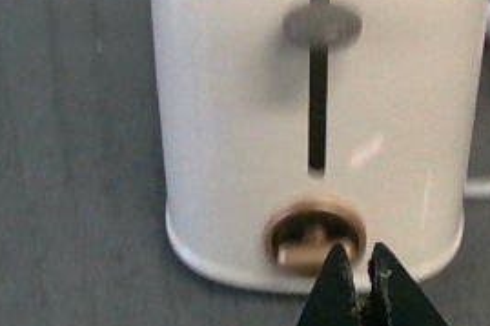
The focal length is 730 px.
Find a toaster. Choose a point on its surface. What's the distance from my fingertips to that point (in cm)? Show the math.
Where the fingertips would meet: pixel (341, 255), depth ≈ 10.2 cm
Toaster: pixel (317, 4), depth ≈ 21.9 cm
Ahead = object depth − fingertip depth = 21.9 − 10.2 = 11.7 cm
Right of the fingertips ≈ 0.3 cm
Down from the fingertips ≈ -5.1 cm
Distance = √(ahead² + right² + down²) = √(11.7² + 0.3² + (-5.1)²) = 12.8 cm
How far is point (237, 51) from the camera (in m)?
0.243
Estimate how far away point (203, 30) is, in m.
0.244
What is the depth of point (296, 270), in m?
0.273
